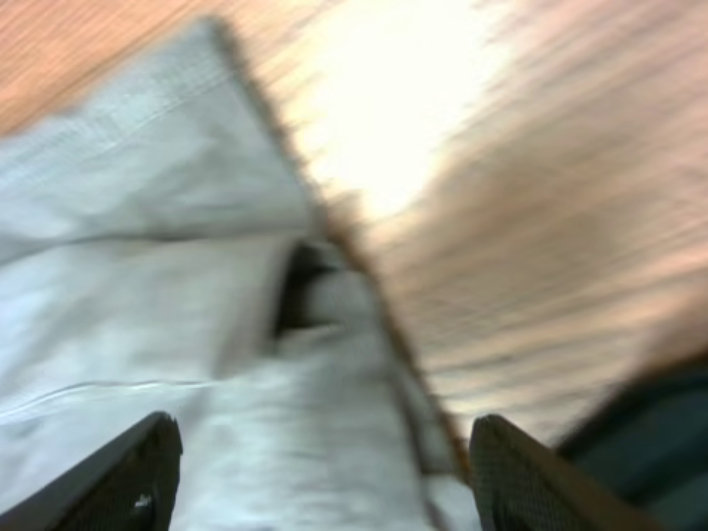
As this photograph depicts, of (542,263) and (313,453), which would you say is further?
(313,453)

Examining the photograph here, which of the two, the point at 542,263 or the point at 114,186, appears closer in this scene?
the point at 542,263

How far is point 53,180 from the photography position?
0.18 metres

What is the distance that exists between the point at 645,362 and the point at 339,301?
0.318ft

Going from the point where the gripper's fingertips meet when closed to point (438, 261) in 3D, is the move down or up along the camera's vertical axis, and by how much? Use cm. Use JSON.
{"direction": "up", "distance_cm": 3.6}

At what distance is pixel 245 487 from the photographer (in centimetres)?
18.4

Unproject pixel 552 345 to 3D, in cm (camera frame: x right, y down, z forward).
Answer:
(6.3, 2.6, 15.8)

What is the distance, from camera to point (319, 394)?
6.72 inches

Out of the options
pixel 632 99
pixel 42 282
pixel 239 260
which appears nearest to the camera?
pixel 632 99

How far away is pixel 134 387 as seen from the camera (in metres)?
0.18

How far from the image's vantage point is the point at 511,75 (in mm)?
144

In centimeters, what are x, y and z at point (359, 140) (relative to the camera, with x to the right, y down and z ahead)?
(0.1, -4.1, 15.7)

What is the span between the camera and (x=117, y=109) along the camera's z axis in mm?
172

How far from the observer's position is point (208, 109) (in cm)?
16.5

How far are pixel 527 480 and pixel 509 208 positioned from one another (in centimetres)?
9.6

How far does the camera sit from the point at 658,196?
0.468ft

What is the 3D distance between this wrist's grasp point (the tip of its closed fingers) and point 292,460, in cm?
9.3

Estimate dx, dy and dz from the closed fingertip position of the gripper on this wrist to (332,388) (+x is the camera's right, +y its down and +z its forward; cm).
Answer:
(-0.1, 0.9, 7.5)

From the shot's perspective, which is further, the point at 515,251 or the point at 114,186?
the point at 114,186

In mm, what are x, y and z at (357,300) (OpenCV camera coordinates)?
(1, 12, 164)

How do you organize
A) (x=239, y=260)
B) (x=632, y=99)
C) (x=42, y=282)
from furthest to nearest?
1. (x=42, y=282)
2. (x=239, y=260)
3. (x=632, y=99)

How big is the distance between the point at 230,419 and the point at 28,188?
0.408 feet

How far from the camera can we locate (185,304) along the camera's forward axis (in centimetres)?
16.8

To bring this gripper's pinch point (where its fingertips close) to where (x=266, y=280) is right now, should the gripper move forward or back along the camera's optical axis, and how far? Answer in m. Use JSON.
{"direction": "forward", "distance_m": 0.064}

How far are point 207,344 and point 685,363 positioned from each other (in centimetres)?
15.2

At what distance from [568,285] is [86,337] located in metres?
0.18
